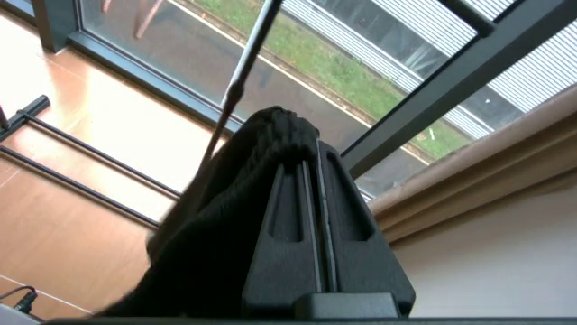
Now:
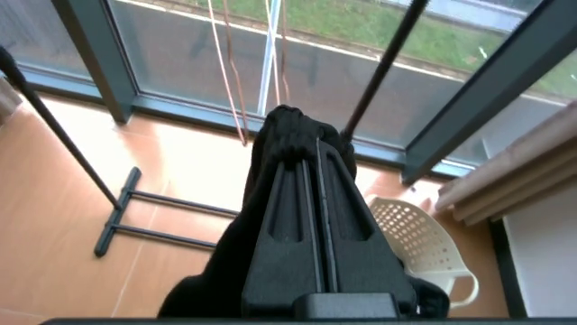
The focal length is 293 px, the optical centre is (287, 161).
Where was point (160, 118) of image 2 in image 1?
[95, 62]
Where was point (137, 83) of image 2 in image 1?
[82, 19]
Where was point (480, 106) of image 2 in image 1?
[388, 139]
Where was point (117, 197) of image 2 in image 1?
[9, 116]
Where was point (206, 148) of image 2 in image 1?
[132, 105]
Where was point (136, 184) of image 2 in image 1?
[39, 112]
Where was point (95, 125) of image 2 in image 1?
[17, 42]
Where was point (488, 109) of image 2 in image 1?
[393, 143]
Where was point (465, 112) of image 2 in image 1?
[377, 142]
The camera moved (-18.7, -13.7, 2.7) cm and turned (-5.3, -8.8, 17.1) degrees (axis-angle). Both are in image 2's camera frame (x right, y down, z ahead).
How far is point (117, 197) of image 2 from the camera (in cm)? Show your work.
Match in image 1: (9, 116)
Lens distortion: small
With the camera's turn undone = (9, 116) rotated by (5.3, 8.8, -17.1) degrees = (78, 164)
Disparity in x = 78 - 117 = -39 px
Pixels from centre = 78 - 287 = -209 px
Depth = (focal length · move right - pixels from centre · move ahead) / disparity = (293 · (-18.7) - (-209) · 2.7) / (-39) = (-5479.1 - (-564.3)) / (-39) = -4914.8 / (-39) = 126.0 cm
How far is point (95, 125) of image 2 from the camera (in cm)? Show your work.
Match in image 1: (17, 42)
Lens distortion: small
With the camera's turn undone = (17, 42) rotated by (5.3, 8.8, -17.1) degrees = (61, 98)
Disparity in x = 61 - 95 = -34 px
Pixels from centre = 61 - 287 = -226 px
Depth = (focal length · move right - pixels from centre · move ahead) / disparity = (293 · (-18.7) - (-226) · 2.7) / (-34) = (-5479.1 - (-610.2)) / (-34) = -4868.9 / (-34) = 143.2 cm
